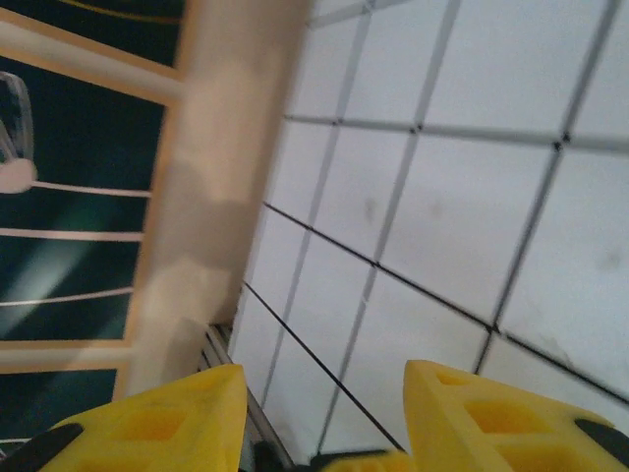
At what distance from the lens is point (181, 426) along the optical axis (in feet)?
0.21

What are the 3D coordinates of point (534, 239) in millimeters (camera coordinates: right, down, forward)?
(110, 0, 193)

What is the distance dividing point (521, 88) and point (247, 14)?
14.81 inches

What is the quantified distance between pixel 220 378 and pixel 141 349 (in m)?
0.51

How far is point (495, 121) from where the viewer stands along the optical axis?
21.9 cm

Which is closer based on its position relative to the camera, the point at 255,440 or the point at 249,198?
the point at 255,440

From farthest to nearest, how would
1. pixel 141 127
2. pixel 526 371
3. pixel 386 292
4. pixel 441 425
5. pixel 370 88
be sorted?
pixel 141 127
pixel 370 88
pixel 386 292
pixel 526 371
pixel 441 425

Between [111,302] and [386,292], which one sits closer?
[386,292]

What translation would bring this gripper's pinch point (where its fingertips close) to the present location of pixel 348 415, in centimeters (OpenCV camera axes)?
(2.4, 9.8, 20.0)

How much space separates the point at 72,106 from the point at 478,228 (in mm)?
427

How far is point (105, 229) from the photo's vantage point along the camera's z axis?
466 millimetres

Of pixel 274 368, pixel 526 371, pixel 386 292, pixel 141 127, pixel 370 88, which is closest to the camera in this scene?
pixel 526 371

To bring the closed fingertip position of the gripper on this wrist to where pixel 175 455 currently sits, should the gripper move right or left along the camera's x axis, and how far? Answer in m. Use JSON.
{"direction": "left", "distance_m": 0.022}

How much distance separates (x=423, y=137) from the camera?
0.863 ft

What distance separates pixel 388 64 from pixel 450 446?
296 mm

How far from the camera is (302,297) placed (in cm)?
36.5

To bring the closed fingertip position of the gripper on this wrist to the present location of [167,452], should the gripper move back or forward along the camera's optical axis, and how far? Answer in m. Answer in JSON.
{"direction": "back", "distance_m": 0.036}

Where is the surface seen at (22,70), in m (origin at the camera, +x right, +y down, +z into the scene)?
(-0.294, -0.171, 0.388)

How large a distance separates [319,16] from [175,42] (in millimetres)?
171

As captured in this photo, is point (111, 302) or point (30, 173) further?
point (111, 302)

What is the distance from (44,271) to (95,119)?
0.611ft

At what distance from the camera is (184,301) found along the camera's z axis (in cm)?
53.9

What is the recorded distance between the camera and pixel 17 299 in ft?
1.45

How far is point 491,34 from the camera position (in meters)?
0.23

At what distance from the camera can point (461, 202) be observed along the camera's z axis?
9.12 inches

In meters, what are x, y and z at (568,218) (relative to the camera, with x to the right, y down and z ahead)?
(0.120, -0.010, 0.181)

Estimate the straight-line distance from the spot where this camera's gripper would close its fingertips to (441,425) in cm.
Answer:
3.3
